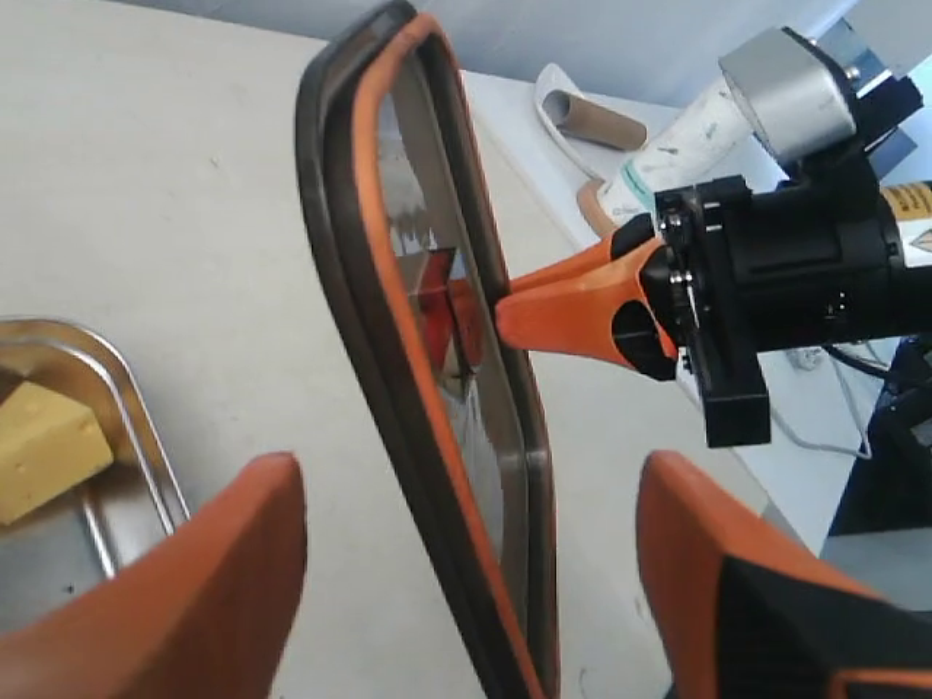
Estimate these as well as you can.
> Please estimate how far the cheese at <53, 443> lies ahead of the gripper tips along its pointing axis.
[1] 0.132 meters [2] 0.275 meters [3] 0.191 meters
[3] 0.191 meters
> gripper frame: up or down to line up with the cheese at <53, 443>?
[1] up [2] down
[2] down
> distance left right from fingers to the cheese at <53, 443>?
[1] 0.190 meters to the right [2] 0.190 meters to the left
[2] 0.190 meters to the left
